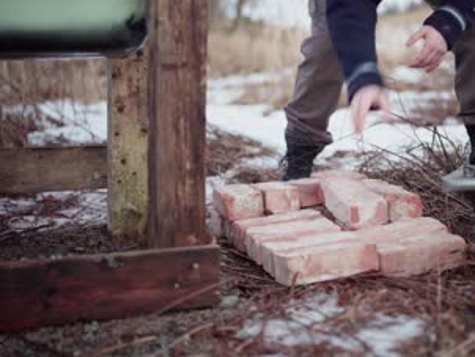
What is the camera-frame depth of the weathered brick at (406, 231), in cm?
203.3
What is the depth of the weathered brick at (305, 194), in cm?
241.6
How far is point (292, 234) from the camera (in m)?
2.06
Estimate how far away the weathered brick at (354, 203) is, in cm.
216.2
